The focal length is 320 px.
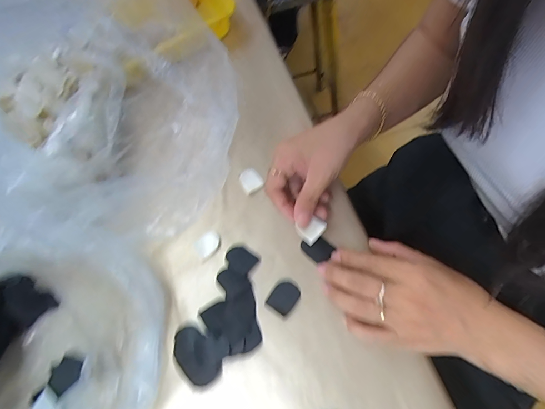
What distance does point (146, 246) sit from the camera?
1.043 feet

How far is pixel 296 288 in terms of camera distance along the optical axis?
1.039 feet

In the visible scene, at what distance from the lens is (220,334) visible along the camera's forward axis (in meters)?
0.299

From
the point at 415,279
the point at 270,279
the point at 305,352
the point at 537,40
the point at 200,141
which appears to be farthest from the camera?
the point at 200,141

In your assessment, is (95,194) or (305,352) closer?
(305,352)

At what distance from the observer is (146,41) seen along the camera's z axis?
1.418 ft

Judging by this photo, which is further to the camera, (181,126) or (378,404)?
(181,126)

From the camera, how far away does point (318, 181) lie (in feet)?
0.991

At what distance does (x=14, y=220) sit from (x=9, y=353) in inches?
5.38

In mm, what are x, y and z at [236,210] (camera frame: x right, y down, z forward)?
(-42, 7, 367)

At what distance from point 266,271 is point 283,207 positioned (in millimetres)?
70

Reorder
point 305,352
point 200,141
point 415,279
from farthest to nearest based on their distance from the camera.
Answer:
point 200,141
point 305,352
point 415,279

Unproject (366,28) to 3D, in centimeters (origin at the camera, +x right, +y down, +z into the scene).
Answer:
(60.3, -112.3, 202.3)

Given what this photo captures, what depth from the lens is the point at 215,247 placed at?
345mm

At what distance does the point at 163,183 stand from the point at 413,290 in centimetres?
28.0

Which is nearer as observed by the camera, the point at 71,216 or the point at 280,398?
the point at 280,398

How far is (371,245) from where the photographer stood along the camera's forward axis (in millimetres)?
317

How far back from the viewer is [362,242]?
324 mm

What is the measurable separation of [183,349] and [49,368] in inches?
5.25

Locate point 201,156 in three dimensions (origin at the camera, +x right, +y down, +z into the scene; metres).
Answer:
(-0.088, -0.059, 0.394)

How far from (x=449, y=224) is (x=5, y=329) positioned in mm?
493

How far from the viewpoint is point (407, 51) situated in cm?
37.6

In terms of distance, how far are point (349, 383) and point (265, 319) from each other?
91 millimetres
